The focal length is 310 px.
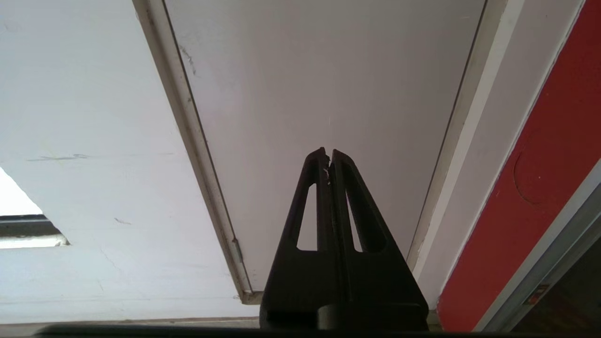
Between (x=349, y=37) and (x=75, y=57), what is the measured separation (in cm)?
46.3

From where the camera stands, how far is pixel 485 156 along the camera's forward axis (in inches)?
22.38

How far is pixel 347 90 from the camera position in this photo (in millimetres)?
546

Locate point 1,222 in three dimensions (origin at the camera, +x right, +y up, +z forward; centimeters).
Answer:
(-80.2, -12.9, 80.8)

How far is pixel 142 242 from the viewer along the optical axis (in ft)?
2.63

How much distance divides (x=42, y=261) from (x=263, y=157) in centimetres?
74.4

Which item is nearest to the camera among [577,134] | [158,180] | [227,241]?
[577,134]

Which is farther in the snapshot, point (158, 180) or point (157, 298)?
point (157, 298)

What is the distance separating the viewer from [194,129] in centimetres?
62.4

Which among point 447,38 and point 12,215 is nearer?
point 447,38

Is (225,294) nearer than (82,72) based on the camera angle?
No

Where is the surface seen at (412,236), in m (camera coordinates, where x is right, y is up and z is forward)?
(0.285, -0.160, 0.779)

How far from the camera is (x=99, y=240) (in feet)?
2.63

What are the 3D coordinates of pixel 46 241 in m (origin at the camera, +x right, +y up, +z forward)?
(-0.682, -0.180, 0.807)

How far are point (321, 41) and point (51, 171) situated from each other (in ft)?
2.10

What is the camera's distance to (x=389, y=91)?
1.775 feet

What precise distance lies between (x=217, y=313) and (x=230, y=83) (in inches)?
31.44

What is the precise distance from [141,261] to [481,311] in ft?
3.03

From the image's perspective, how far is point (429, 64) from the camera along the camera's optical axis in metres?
0.51

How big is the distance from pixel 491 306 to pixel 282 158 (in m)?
0.62

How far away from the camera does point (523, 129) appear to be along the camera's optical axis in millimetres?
523

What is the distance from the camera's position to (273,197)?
2.384 ft

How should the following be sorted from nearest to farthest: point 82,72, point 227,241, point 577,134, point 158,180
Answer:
point 577,134 < point 82,72 < point 158,180 < point 227,241
